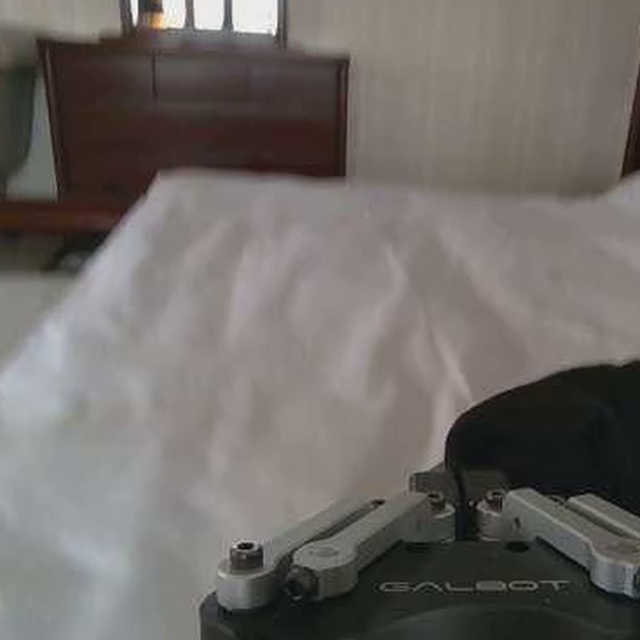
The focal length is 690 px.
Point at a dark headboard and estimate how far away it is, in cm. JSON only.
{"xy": [140, 105], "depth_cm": 262.6}
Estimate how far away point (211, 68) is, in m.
2.640
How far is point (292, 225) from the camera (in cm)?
108.7
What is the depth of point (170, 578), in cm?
37.8
